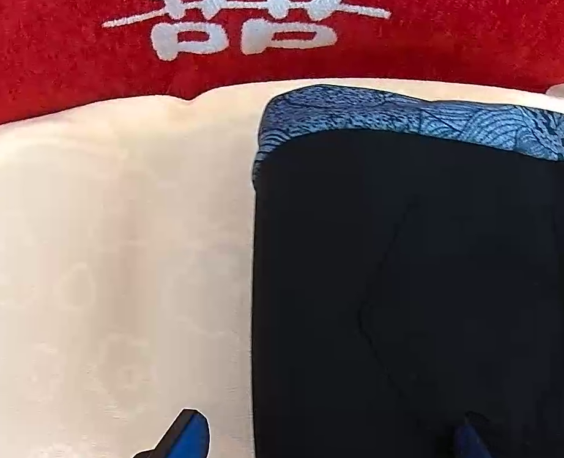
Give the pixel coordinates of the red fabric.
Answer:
(40, 19)

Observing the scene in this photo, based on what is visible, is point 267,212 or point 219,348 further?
point 219,348

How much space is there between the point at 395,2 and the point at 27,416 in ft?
1.197

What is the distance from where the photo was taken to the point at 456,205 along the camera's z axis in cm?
14.2

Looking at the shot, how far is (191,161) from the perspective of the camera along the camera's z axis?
0.265 meters

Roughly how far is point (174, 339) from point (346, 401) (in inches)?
5.19

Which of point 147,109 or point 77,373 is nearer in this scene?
point 77,373

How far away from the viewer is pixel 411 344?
11.7cm

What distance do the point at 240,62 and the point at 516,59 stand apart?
0.704ft

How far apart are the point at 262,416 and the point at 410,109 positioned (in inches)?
5.72

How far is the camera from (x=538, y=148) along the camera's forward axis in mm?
160

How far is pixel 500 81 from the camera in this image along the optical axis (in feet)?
0.862

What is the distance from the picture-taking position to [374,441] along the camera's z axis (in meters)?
0.101

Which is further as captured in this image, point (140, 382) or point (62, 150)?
point (62, 150)

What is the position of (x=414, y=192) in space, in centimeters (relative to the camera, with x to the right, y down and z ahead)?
(5.2, -1.6, 14.4)

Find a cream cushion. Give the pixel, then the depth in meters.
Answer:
(40, 294), 0.222 meters

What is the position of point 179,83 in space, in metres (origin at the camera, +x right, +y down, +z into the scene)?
(-0.085, -0.121, 0.285)

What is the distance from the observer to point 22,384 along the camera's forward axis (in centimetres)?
19.4

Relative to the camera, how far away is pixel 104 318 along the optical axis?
0.706ft
